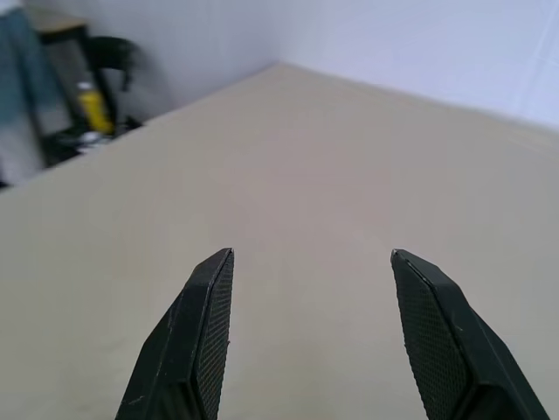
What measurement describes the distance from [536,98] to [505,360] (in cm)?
63.5

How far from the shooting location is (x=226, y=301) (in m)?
0.095

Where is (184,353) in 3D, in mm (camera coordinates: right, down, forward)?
(-17, 28, 67)

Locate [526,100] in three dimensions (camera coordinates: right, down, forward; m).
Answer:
(0.406, -0.173, 0.551)

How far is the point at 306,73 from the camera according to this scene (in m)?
0.849

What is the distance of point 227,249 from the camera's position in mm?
105

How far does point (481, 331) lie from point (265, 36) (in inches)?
36.09

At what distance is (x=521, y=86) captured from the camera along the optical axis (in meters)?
0.546

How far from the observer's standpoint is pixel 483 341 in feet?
0.223

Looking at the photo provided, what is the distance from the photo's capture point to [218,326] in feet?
0.270

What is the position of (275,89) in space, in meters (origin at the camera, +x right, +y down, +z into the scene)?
(0.003, -0.276, 0.807)

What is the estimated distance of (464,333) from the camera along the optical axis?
69 mm

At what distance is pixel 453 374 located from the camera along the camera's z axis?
0.068m

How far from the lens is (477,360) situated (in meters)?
0.065

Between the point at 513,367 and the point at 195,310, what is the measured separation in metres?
0.064

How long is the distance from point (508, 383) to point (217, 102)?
0.811m
